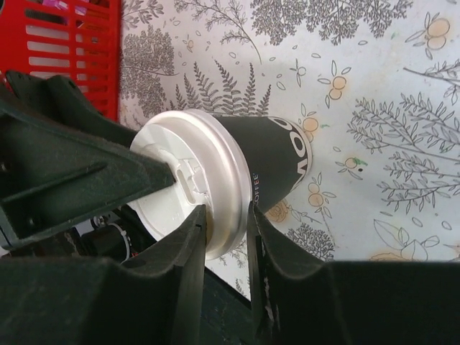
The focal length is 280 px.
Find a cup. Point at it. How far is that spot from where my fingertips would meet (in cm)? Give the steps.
Where the fingertips would meet: pixel (227, 212), depth ≈ 14.9 cm
Cup: pixel (227, 162), depth ≈ 13.6 cm
Ahead = object depth - fingertip depth = 13.6 - 14.9 = -1.3 cm
Right of the fingertips ≈ 0.0 cm
Down from the fingertips ≈ -2.6 cm
Total distance = sqrt(ahead^2 + right^2 + down^2) = sqrt((-1.3)^2 + 0.0^2 + (-2.6)^2) = 2.9 cm
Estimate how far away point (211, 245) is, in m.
0.143
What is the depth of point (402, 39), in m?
0.172
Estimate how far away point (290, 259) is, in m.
0.078
